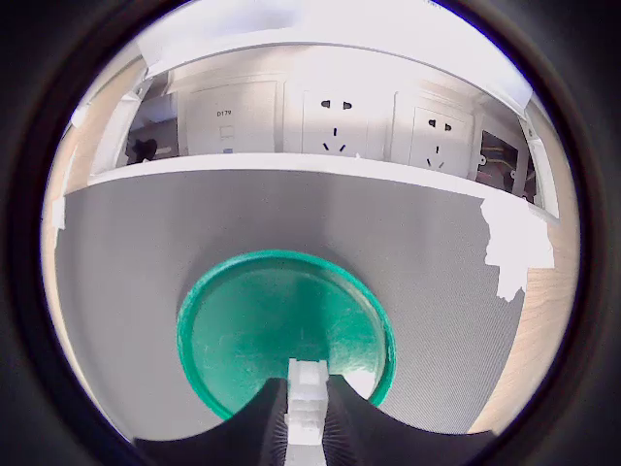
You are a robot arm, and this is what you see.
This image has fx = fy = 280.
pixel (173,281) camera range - 95 millimetres.
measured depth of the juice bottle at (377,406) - Not in the image.
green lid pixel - (253,330)
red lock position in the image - Red lock not found.
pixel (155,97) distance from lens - 123 millimetres.
